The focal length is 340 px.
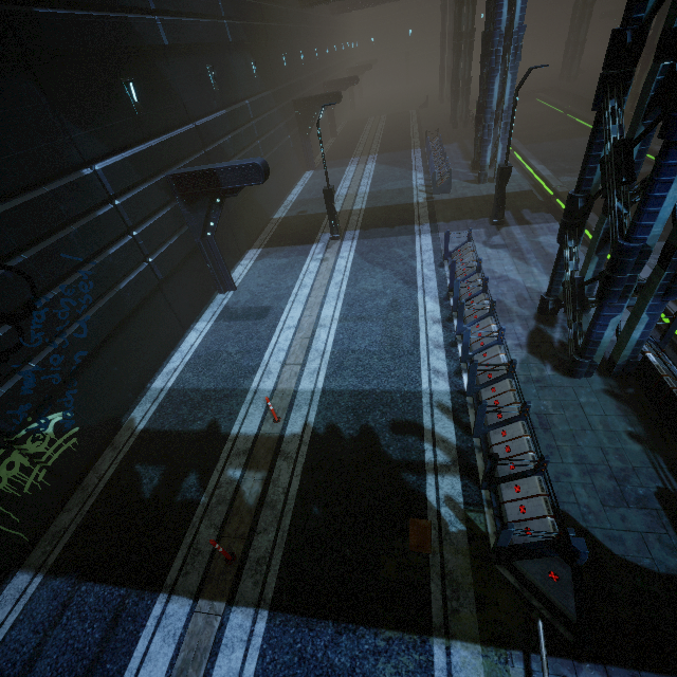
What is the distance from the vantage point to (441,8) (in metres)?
38.0

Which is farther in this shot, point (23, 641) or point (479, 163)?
point (479, 163)

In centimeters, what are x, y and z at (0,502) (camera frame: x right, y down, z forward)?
(-709, 345, 710)

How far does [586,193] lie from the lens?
8.08 metres

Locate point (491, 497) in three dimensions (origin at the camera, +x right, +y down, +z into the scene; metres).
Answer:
(3.02, 3.14, 6.68)

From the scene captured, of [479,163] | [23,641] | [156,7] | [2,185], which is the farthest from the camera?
[479,163]

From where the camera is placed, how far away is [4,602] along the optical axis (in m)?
6.82

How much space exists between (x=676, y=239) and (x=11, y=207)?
13.2m

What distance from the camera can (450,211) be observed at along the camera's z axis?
17.5 m

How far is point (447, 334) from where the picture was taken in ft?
34.7

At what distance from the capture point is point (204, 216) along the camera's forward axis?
41.1 ft

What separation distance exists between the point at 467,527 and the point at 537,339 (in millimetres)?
5942

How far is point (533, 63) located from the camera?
56.1 metres

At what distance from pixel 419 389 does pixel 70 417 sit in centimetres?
902

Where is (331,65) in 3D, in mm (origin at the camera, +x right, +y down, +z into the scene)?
(-782, -31101, 38500)

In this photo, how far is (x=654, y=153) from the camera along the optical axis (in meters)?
20.6

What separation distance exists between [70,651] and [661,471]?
1155 cm

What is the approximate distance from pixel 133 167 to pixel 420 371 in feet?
35.1

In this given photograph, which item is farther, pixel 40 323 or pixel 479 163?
pixel 479 163

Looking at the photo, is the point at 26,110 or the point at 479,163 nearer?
the point at 26,110

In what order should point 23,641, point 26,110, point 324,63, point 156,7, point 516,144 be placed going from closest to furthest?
point 23,641 < point 26,110 < point 156,7 < point 516,144 < point 324,63

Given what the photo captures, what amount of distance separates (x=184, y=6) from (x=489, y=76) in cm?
1370

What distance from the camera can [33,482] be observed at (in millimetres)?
7711
